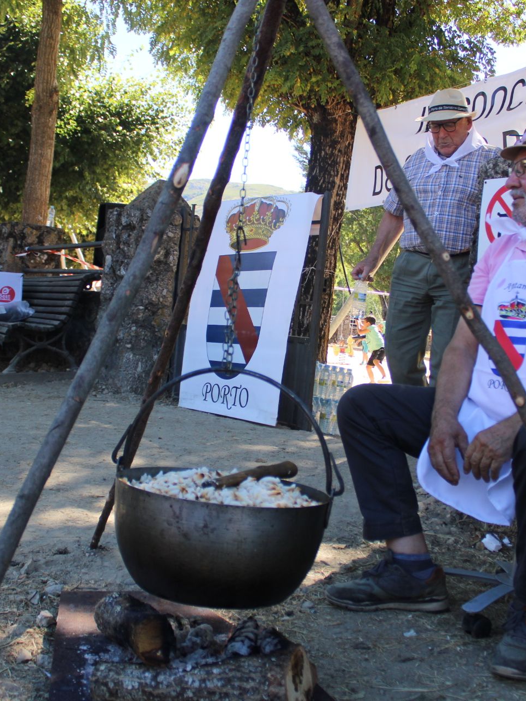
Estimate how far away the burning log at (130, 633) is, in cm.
200.6
